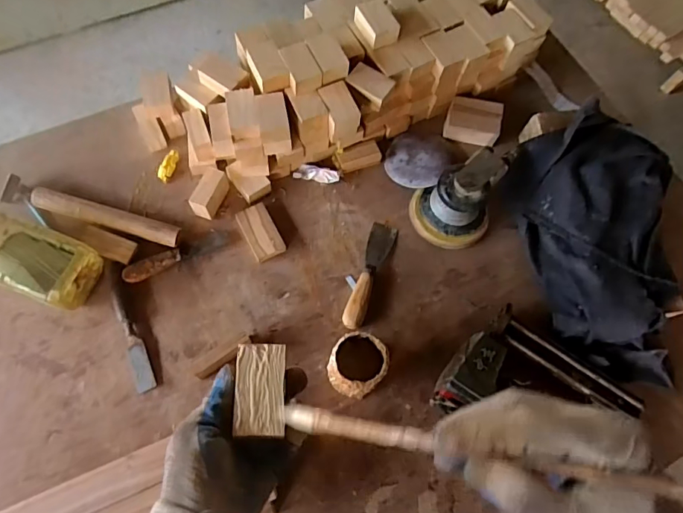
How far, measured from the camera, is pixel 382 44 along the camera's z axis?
67.8 cm

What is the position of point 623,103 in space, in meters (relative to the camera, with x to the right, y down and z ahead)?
(1.053, -0.576, 1.838)

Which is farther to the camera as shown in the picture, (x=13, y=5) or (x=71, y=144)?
(x=13, y=5)

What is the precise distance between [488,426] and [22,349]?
605mm

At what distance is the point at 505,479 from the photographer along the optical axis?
270mm

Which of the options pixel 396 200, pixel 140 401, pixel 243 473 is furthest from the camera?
pixel 396 200

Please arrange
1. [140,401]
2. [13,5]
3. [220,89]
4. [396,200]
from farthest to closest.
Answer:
[13,5] → [396,200] → [220,89] → [140,401]

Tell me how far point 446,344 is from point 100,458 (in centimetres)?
46.9

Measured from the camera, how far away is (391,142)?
0.758m

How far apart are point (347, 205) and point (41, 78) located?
157.2cm

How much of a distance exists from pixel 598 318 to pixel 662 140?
58.45 inches

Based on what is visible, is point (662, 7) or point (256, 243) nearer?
point (256, 243)

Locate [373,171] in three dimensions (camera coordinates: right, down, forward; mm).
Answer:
(48, -134, 733)

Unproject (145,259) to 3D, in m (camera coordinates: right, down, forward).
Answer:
(-0.275, 0.005, 0.630)

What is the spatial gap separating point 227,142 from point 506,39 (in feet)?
1.460

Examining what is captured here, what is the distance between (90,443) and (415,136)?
639 millimetres

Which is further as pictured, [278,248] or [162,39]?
[162,39]

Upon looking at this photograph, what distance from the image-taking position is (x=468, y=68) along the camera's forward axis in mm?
710

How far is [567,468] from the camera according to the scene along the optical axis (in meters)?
0.270

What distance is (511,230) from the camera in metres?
0.707

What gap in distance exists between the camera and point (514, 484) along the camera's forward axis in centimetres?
26.6

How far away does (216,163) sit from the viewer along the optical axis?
2.276 feet

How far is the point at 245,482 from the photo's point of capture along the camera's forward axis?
38.2 cm
